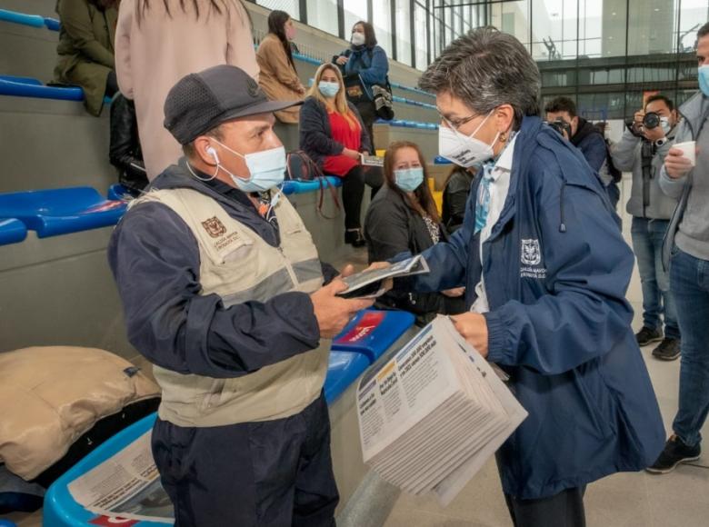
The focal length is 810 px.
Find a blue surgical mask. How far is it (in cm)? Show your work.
Position in the image: (259, 169)
Endpoints: (217, 166), (284, 167)
Size in pixels = √((284 − 217)² + (167 − 166)²) = 67 px
Real size ≈ 14.3 cm
Depth = focal length × real size ÷ size in pixels = 810 × 14.3 ÷ 67 = 172.9 cm
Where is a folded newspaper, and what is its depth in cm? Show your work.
Position in the image: (434, 414)
Endpoints: (403, 489), (464, 340)
Size in pixels = √((464 − 403)² + (489 − 340)²) = 161 px
Real size ≈ 29.4 cm
Depth = focal length × real size ÷ size in pixels = 810 × 29.4 ÷ 161 = 147.9 cm
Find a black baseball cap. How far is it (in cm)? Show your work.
Position in the image: (214, 101)
Endpoints: (165, 112), (302, 101)
Size in pixels = √((302 − 165)² + (112 − 101)²) = 137 px
Real size ≈ 27.5 cm
Depth = focal length × real size ÷ size in pixels = 810 × 27.5 ÷ 137 = 162.6 cm
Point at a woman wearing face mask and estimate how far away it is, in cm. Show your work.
Position in the image: (338, 144)
Endpoints: (318, 69), (364, 243)
Size in pixels = √((364 − 318)² + (243 − 69)²) = 180 px
Real size ≈ 101.5 cm
Depth = focal length × real size ÷ size in pixels = 810 × 101.5 ÷ 180 = 456.8 cm
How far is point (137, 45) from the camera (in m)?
2.386
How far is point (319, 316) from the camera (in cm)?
148.6
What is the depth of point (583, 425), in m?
1.592
